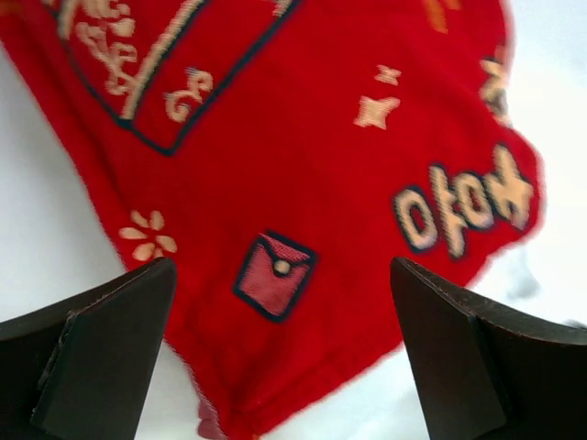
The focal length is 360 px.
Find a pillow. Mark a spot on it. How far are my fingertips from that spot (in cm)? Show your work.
Where the fingertips would meet: pixel (281, 264), depth ≈ 14.9 cm
Pillow: pixel (280, 146), depth ≈ 19.8 cm
Forward = object depth − fingertip depth = 19.8 − 14.9 = 4.9 cm
Right of the fingertips ≈ -0.3 cm
Down from the fingertips ≈ -6.0 cm
Straight-line distance = √(forward² + right² + down²) = √(4.9² + (-0.3)² + (-6.0)²) = 7.8 cm
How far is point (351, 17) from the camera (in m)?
0.203
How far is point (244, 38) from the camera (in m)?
0.194
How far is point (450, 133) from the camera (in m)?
0.213
